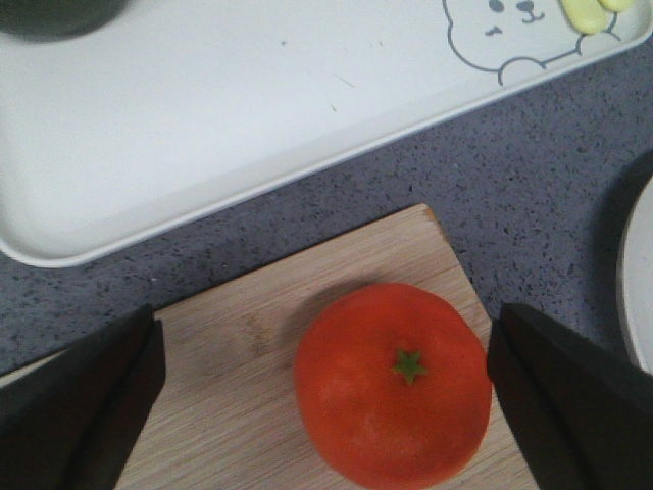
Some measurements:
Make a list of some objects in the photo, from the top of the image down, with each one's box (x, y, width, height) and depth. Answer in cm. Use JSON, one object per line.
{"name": "white tray", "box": [0, 0, 653, 267], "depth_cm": 25.0}
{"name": "wooden cutting board", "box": [117, 204, 420, 286], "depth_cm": 20.2}
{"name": "red tomato", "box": [294, 283, 198, 207], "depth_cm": 15.3}
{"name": "dark green object", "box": [488, 304, 165, 186], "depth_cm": 7.6}

